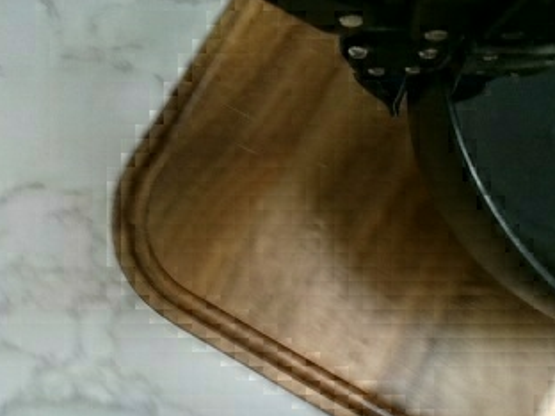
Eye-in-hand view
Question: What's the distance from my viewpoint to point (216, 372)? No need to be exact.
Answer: 259mm.

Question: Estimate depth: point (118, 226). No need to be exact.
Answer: 256mm.

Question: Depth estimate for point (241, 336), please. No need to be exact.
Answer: 248mm.

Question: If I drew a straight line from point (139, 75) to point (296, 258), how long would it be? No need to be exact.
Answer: 124mm.

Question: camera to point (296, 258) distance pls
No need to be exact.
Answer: 253mm.

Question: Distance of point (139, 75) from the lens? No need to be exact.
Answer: 283mm.

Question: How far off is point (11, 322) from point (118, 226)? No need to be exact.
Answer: 69mm.

